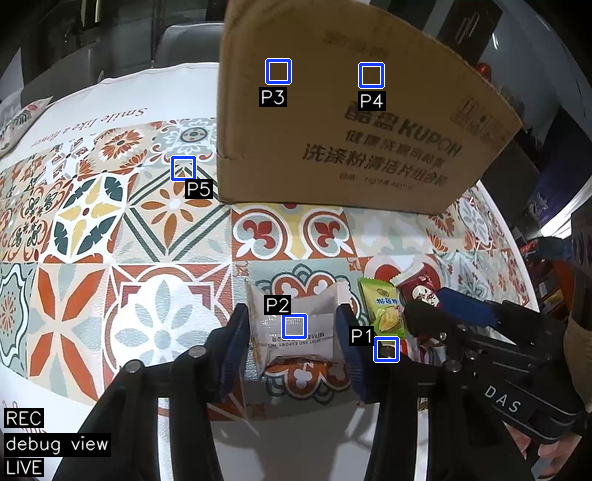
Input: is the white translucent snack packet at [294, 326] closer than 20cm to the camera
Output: yes
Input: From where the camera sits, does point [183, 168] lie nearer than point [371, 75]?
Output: no
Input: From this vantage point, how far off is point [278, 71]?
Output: ~7.9cm
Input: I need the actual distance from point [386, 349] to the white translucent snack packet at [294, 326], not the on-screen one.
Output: ~4.7cm
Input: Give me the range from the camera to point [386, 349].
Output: ~7.6cm
